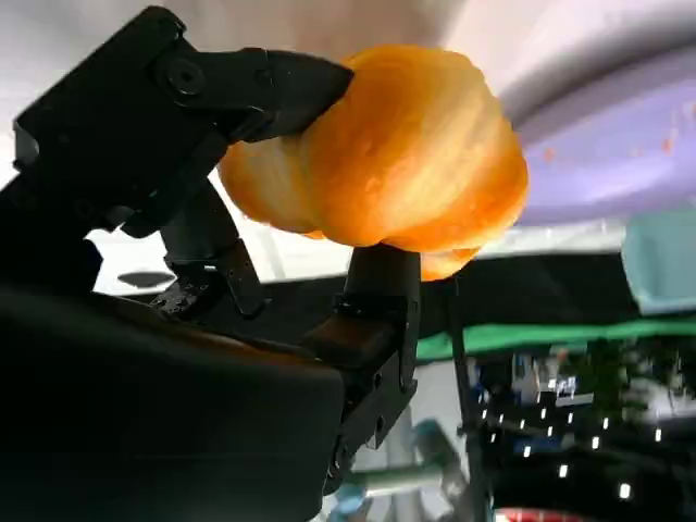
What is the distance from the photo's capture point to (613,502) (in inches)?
169.34

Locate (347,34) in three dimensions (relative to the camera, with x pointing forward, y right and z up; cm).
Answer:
(15.2, 0.0, 8.3)

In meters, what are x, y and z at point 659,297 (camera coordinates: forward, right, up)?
(0.402, 0.296, -0.031)

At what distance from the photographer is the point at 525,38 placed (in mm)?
162

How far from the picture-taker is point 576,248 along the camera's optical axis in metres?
0.525

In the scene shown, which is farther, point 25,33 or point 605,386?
point 605,386

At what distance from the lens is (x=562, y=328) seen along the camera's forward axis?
2.805ft

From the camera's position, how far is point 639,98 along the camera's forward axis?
0.536 ft

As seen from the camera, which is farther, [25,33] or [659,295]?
[659,295]

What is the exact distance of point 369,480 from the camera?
3.951 feet

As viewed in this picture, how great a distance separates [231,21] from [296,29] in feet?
0.073

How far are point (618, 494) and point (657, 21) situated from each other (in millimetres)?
5498

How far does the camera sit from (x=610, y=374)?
381.5 cm

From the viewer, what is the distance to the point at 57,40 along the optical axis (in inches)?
5.61

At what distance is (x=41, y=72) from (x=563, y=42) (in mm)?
198

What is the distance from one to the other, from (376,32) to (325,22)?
0.019 metres

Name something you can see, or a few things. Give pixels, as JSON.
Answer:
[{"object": "bread", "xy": [392, 162]}]

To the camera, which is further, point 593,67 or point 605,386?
point 605,386
